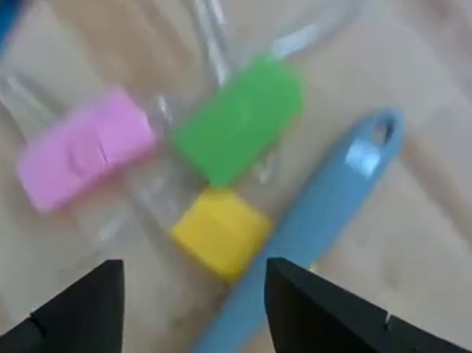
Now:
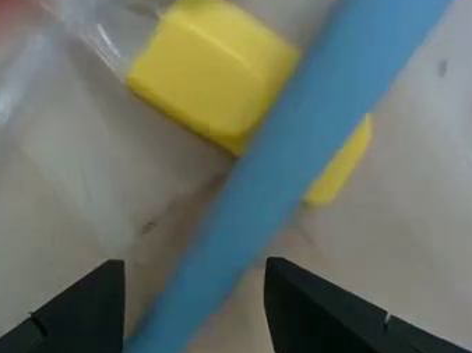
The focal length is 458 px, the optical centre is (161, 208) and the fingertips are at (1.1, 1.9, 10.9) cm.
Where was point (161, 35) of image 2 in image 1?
[193, 213]
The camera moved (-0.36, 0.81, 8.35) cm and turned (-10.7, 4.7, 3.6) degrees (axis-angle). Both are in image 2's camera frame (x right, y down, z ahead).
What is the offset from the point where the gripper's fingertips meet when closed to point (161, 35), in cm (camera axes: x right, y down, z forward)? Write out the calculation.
In image 1: (193, 213)
Lens distortion: small
With the camera's turn undone = (193, 213) rotated by (10.7, -4.7, -3.6) degrees = (153, 126)
Disparity in y = 126 - 35 = 91 px
Pixels from centre = 126 - 208 = -82 px
Depth = (focal length * move down - pixels from centre * move ahead) / disparity = (458 * 0.81 - (-82) * 8.35) / 91 = (370.98 - (-684.7)) / 91 = 1055.68 / 91 = 11.6 cm
Right of the camera = (x - centre x) * depth / focal length = (161 - 161) * 11.6 / 458 = 0.0 cm
Down from the camera = (y - centre y) * depth / focal length = (35 - 208) * 11.6 / 458 = -4.4 cm
Offset = (right, down, depth) - fingertips = (0.0, -4.4, 11.6) - (1.1, 1.9, 10.9) = (-1.1, -6.3, 0.7) cm
If I closed now, would that point be between the fingertips? no
